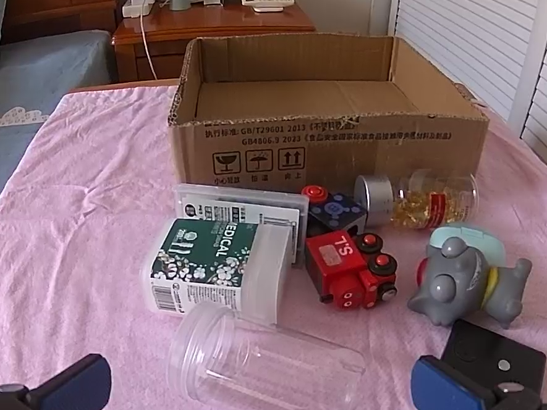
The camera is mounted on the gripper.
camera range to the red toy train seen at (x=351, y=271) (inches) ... 11
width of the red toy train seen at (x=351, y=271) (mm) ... 56
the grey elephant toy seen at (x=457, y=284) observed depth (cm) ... 26
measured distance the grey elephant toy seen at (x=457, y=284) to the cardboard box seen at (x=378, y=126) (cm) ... 13
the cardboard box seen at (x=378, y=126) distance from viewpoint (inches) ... 13
